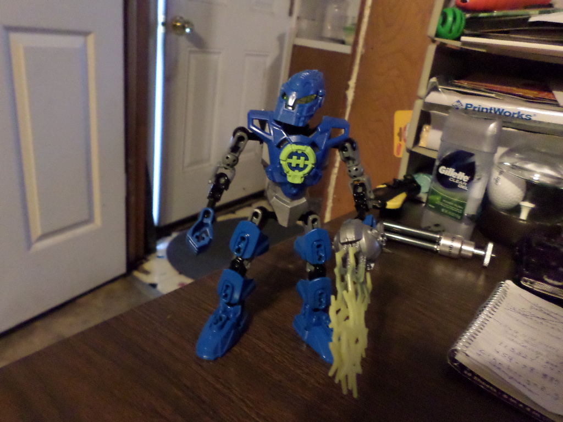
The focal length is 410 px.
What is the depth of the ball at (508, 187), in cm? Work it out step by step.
Edges: (488, 182), (522, 199)
Physical size ~ 4.6 cm
Size in pixels = sqrt((522 - 488)**2 + (199 - 182)**2) = 38 px
Depth = focal length * physical size / size in pixels = 410 * 4.6 / 38 = 49.6 cm
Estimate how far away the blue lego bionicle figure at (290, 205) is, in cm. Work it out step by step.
Edges: (293, 74), (229, 349)
Physical size ~ 17.2 cm
Size in pixels = sqrt((293 - 229)**2 + (349 - 74)**2) = 282 px
Depth = focal length * physical size / size in pixels = 410 * 17.2 / 282 = 25.0 cm
